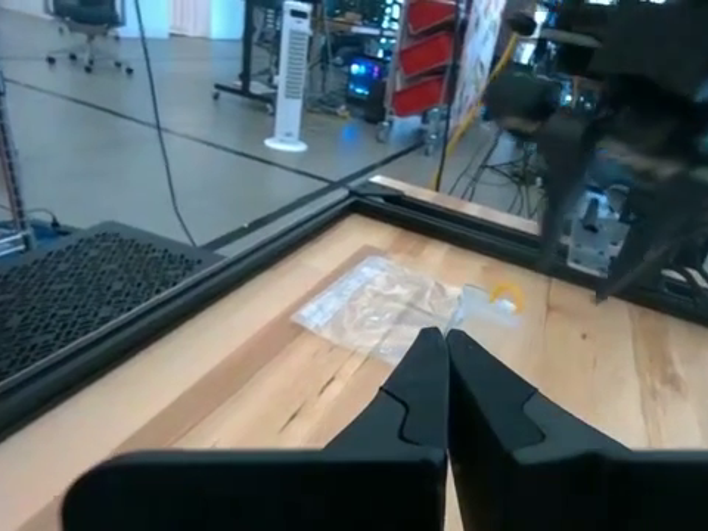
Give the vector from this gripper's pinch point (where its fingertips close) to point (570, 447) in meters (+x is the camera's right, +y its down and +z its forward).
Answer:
(0.005, 0.002, -0.053)

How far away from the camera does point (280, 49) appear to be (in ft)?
10.146

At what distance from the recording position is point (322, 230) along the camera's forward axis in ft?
1.882

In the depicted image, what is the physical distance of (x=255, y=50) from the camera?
3.962m

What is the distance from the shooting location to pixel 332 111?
4169 mm

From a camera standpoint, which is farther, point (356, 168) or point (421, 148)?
point (421, 148)

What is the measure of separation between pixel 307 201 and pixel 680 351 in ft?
7.407

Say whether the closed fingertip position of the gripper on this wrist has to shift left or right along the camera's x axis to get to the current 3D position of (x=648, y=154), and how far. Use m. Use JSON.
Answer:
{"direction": "right", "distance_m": 0.130}

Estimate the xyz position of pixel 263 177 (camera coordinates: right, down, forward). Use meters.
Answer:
(-0.507, -0.499, 2.786)

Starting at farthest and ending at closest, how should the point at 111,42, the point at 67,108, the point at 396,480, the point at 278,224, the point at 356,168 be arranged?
1. the point at 111,42
2. the point at 67,108
3. the point at 356,168
4. the point at 278,224
5. the point at 396,480

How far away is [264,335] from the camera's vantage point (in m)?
0.389

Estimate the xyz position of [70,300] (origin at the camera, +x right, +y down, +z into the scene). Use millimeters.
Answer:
(-358, 44, 638)

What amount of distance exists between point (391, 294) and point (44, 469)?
0.300 metres

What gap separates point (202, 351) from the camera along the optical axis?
1.193 feet

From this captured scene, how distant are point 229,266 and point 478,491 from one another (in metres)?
0.401

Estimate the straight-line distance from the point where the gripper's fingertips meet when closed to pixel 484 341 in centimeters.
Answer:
33.3

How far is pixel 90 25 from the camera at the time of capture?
4.077 metres

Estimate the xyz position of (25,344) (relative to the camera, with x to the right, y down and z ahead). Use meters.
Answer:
(-0.360, 0.087, 0.558)

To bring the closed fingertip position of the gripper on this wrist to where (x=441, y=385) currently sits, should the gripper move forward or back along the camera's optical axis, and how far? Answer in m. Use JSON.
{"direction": "back", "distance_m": 0.033}

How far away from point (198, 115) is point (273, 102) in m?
0.603

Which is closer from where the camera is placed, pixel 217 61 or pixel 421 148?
pixel 421 148

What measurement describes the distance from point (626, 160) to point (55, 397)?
0.356 meters

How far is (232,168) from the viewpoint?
285.8cm

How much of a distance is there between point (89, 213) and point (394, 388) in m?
2.365

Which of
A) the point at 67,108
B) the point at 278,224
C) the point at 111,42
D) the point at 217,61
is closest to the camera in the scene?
the point at 278,224

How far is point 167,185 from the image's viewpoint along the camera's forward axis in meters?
2.519

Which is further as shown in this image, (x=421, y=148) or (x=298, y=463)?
(x=421, y=148)
